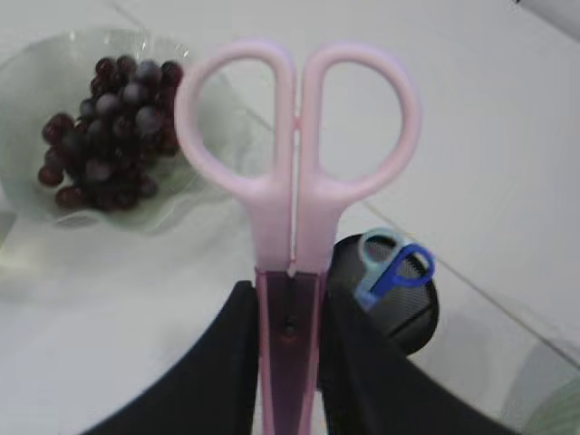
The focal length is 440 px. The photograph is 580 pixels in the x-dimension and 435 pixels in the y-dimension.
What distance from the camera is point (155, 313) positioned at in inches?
13.73

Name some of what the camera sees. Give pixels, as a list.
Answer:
- pink scissors (294, 181)

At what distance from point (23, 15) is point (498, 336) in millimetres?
590

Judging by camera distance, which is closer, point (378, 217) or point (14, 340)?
point (14, 340)

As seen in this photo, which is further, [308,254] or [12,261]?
[12,261]

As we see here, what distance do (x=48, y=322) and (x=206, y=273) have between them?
0.391 feet

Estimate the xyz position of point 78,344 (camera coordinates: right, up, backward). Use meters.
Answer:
(-0.154, -0.104, -0.324)

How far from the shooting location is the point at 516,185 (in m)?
0.524

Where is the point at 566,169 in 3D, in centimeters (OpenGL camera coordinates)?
(34.4, 3.8, -56.1)

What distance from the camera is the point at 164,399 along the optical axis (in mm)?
67

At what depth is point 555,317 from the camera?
43.1cm

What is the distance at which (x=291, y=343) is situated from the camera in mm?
110

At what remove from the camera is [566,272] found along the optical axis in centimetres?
46.6

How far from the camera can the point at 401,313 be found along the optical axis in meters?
0.328

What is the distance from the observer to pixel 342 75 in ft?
1.848

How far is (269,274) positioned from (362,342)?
3.0cm

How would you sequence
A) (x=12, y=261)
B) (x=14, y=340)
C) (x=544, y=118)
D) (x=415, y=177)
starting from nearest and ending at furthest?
(x=14, y=340) < (x=12, y=261) < (x=415, y=177) < (x=544, y=118)

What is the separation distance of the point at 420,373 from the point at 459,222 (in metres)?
0.426
